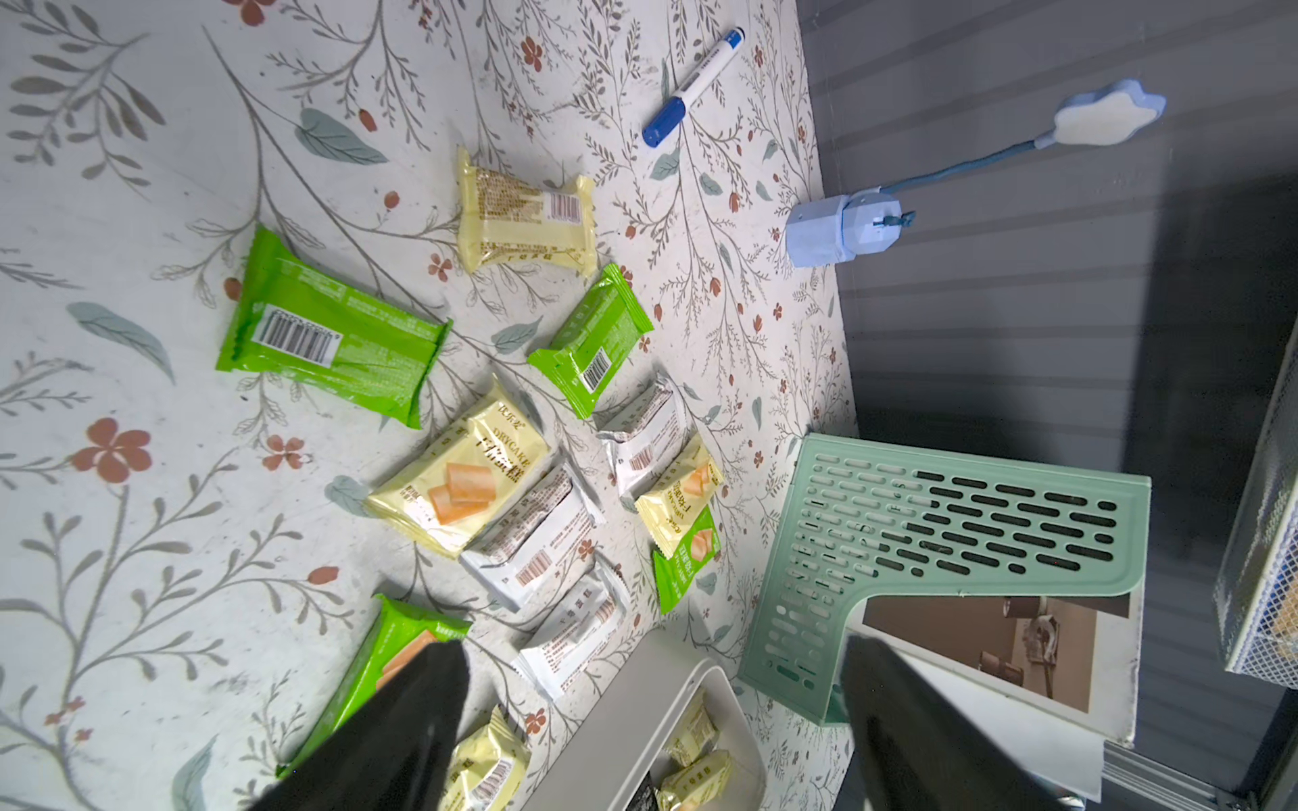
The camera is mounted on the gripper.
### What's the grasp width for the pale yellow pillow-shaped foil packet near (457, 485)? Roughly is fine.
5cm

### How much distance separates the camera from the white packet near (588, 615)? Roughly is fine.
29cm

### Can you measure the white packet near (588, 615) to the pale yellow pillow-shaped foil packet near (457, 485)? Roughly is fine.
13cm

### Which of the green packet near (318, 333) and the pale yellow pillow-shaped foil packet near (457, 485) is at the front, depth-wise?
The green packet

